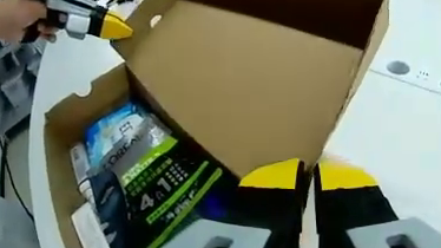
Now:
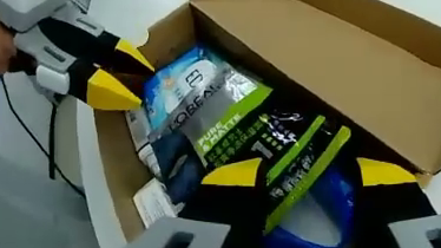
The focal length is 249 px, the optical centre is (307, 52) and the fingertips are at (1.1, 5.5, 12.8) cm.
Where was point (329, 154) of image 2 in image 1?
[205, 187]
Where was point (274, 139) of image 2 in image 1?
[173, 177]
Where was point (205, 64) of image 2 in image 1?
[136, 118]
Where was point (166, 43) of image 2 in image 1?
[106, 96]
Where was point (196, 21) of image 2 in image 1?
[130, 80]
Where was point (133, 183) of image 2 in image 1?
[73, 206]
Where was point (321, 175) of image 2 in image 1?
[198, 202]
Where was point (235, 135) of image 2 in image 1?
[147, 172]
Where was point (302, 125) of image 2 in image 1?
[193, 167]
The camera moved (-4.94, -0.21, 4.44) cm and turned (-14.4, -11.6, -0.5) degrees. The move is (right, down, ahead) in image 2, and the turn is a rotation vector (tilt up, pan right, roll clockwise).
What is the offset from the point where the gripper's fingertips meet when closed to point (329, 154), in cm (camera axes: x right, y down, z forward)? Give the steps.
Match in image 1: (205, 187)
Lens distortion: too large to triangulate
Estimated depth: about 12.5 cm
Right of the camera: about 1.2 cm
Down from the camera: about 5.4 cm
Offset = (right, down, depth) - fingertips = (1.2, 5.4, 12.5) - (1.1, 5.5, 12.8) = (0.1, -0.1, -0.3) cm
Between the fingers? yes
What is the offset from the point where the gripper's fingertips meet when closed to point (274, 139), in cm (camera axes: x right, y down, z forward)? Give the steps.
Match in image 1: (173, 177)
Lens distortion: too large to triangulate
Estimated depth: about 15.0 cm
Right of the camera: about -2.1 cm
Down from the camera: about 5.5 cm
Offset = (right, down, depth) - fingertips = (-2.1, 5.5, 15.0) - (1.1, 5.5, 12.8) = (-3.2, 0.0, 2.2) cm
Between the fingers? no
